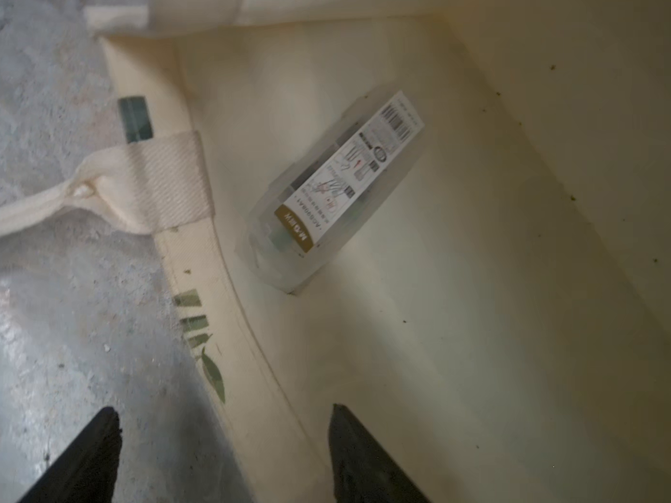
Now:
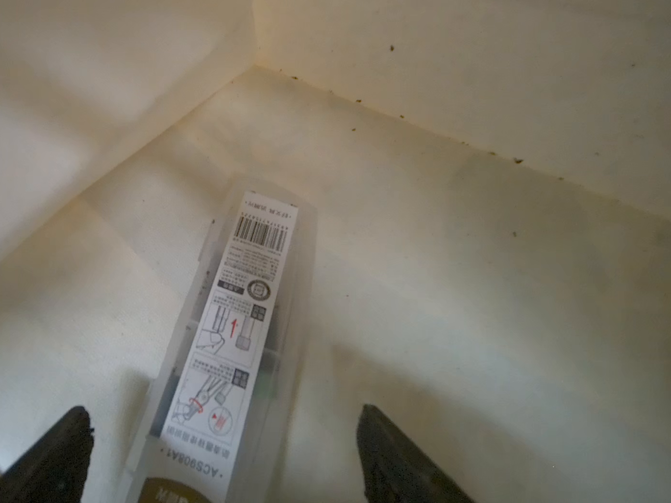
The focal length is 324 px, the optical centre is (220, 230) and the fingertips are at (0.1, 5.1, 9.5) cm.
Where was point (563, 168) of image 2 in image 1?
[595, 218]
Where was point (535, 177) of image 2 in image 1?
[574, 214]
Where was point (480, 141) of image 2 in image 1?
[558, 172]
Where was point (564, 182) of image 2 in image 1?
[589, 227]
